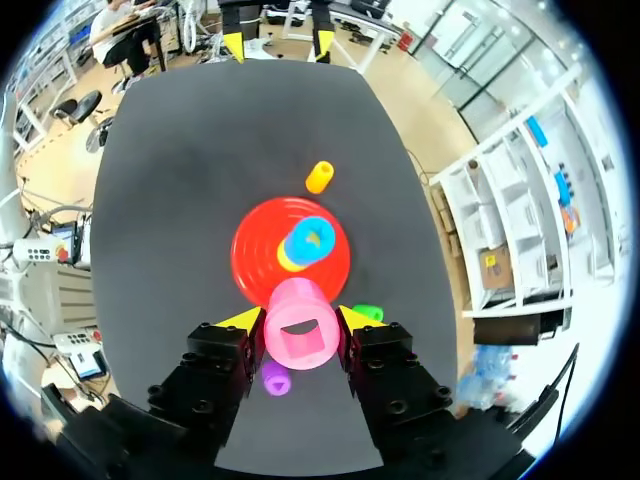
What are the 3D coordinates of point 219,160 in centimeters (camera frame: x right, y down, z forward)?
(-14.7, -12.2, 31.7)

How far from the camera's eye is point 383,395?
0.154 ft

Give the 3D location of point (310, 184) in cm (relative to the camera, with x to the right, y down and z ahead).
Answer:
(0.4, -7.9, 33.4)

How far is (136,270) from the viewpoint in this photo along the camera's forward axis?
0.238 m

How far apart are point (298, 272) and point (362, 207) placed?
170 mm

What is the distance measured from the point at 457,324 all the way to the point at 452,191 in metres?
1.039

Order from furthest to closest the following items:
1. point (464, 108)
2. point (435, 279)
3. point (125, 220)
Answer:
point (464, 108) → point (435, 279) → point (125, 220)

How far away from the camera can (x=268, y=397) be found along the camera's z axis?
0.798ft

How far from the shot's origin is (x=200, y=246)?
10.92 inches

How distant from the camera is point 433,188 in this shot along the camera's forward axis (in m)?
1.467

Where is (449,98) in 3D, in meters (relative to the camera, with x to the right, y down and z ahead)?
(2.322, -2.216, 2.343)

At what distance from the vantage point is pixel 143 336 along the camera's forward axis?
0.707ft

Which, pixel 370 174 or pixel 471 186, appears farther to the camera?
pixel 471 186

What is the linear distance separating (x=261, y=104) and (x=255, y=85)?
73 millimetres

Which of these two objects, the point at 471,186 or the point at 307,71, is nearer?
the point at 307,71

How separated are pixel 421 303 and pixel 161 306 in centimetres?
44.7

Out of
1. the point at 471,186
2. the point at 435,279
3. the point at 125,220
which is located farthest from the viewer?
the point at 471,186

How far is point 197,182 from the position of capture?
0.298 m

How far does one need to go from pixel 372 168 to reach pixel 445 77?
3913 mm

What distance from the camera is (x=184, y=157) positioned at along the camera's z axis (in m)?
0.301

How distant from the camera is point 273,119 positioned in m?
0.367

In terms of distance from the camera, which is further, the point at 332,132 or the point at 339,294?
the point at 332,132

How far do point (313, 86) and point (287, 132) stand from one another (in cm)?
18.4
